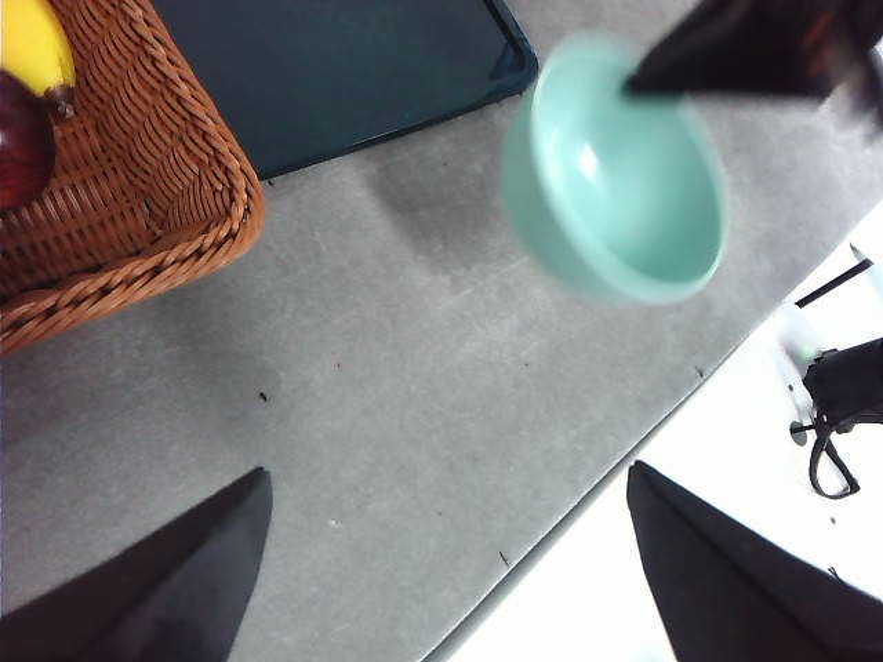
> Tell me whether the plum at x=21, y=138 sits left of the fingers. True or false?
true
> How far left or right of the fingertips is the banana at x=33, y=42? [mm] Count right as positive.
-179
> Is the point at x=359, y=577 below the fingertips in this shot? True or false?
true
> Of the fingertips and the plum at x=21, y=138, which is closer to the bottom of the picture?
the fingertips
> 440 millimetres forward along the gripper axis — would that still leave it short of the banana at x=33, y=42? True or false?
false
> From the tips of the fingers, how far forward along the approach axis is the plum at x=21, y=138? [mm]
150
